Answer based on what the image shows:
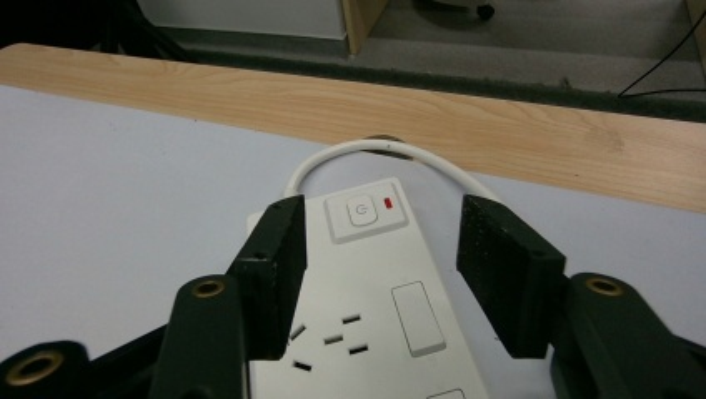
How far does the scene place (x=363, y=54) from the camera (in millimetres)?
1457

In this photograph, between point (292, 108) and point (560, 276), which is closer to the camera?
point (560, 276)

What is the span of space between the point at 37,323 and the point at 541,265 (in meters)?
0.251

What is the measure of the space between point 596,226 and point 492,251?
13.8 cm

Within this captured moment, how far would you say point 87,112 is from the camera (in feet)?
1.042

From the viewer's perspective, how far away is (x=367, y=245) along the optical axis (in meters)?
0.170

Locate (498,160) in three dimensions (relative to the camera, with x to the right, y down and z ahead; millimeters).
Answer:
(103, -28, 252)

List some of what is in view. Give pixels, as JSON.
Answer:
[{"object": "white cord", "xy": [370, 145]}]

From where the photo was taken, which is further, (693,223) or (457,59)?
(457,59)

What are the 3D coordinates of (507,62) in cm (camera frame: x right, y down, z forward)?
(56.8, -50.5, 131.2)

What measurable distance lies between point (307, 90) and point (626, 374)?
0.315 meters

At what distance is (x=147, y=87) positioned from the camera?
367 millimetres

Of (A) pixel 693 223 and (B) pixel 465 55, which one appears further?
(B) pixel 465 55

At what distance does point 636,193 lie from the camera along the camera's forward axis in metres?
0.223

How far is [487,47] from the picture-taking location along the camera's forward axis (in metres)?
1.383

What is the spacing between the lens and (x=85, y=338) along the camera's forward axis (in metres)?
0.188

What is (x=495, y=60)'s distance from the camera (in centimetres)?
132.5

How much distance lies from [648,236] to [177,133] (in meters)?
0.311
